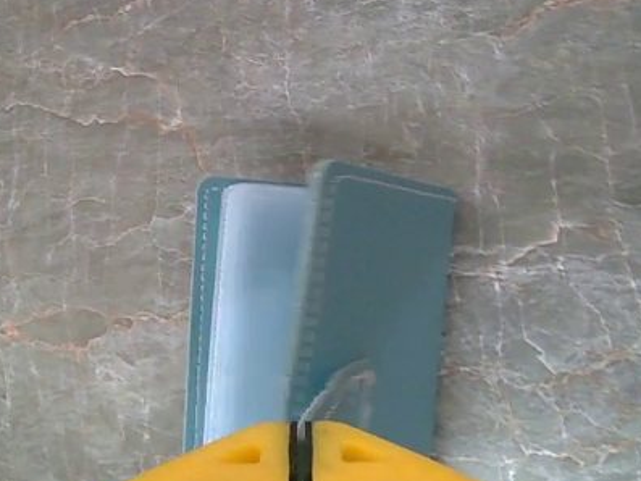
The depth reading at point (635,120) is 17.2 centimeters.
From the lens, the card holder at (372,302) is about 15.6 centimeters away.
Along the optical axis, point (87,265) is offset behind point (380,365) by 9.6 centimeters.
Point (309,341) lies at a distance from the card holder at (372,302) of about 2.4 centimeters.
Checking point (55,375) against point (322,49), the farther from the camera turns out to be point (55,375).
